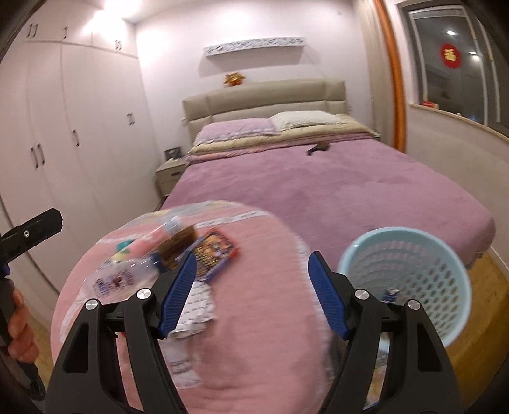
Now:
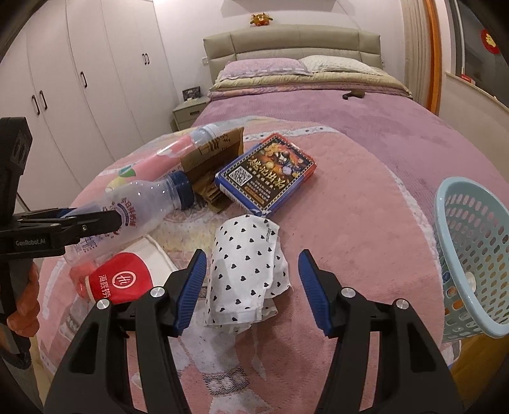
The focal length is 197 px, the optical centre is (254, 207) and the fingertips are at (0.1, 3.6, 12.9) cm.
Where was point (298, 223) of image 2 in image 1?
[224, 284]
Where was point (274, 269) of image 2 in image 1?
[205, 309]
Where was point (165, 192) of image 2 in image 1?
[149, 265]
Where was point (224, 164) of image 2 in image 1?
[183, 249]
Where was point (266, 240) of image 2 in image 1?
[202, 294]
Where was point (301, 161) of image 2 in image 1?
[228, 246]
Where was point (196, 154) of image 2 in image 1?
[167, 242]
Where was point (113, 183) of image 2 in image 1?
[115, 256]
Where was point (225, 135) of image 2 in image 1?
[183, 231]
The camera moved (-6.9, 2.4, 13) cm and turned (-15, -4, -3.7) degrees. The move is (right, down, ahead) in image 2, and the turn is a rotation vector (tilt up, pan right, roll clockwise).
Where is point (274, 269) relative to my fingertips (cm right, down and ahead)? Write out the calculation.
Same point in image 1: (205, 309)
Lens distortion: too large to triangulate
Depth by eye ≈ 12.9 cm
Right of the camera = (x − centre x) × depth / focal length = (274 − 254) × 12.9 / 197 = 1.3 cm
Down from the camera = (y − centre y) × depth / focal length = (269 − 207) × 12.9 / 197 = 4.1 cm
Offset = (right, down, depth) − fingertips = (1.3, 4.1, 12.9) − (0.1, 3.6, 12.9) = (1.2, 0.5, 0.0) cm
Between the fingers? yes
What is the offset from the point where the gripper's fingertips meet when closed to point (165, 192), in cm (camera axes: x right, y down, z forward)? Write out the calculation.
Same point in image 1: (149, 265)
Lens distortion: too large to triangulate
Depth by eye ≈ 17.9 cm
Right of the camera ≈ -8.8 cm
Down from the camera ≈ -1.5 cm
Offset = (right, down, depth) − fingertips = (-8.8, -1.5, 17.9) − (0.1, 3.6, 12.9) = (-8.9, -5.1, 5.0) cm
Between the fingers? no
